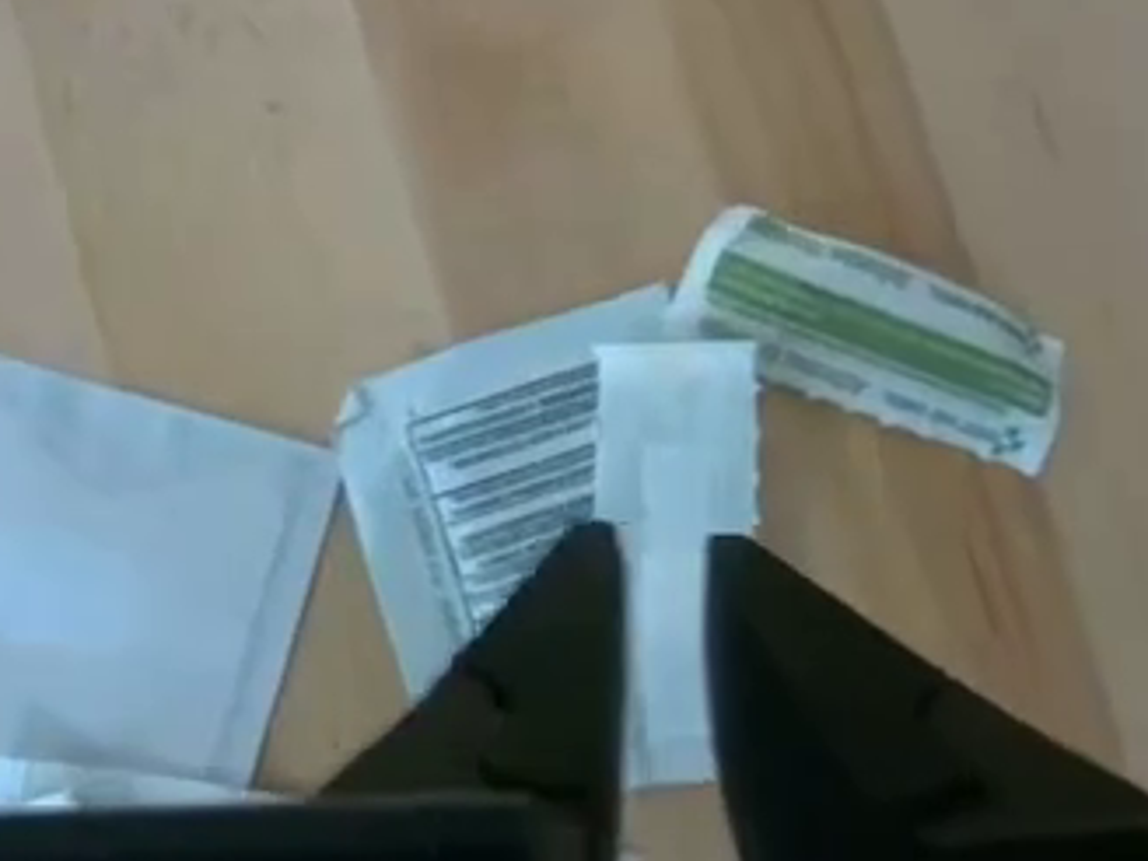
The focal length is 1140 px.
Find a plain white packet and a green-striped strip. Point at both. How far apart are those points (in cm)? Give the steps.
Plain white packet: at (57, 565), depth ≈ 15.1 cm
Green-striped strip: at (873, 341), depth ≈ 16.6 cm
Offset in the image plane ≈ 11.7 cm
Depth offset = 16.6 - 15.1 = 1.5 cm
Total distance = √(offset in the image plane² + depth offset²) = √(11.7² + 1.5²) = 11.8 cm
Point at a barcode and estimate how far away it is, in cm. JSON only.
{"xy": [547, 495], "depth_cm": 15.9}
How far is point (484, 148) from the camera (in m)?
0.163
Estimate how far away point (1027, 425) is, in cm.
16.9
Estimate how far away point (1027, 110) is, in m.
0.173
